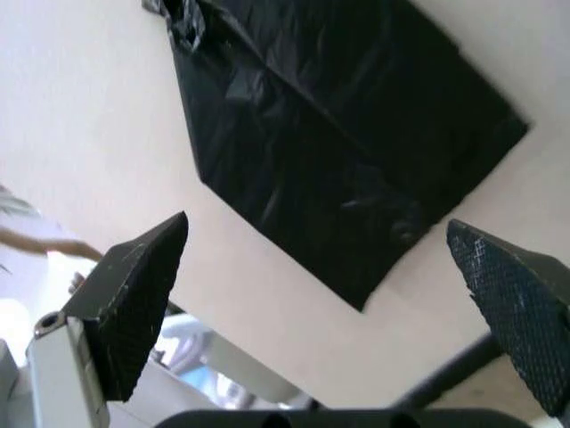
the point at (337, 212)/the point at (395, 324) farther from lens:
the point at (395, 324)
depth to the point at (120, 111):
0.549 m
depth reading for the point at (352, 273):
0.490 m
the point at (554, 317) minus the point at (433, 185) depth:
-0.321 m
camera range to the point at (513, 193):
0.429 m
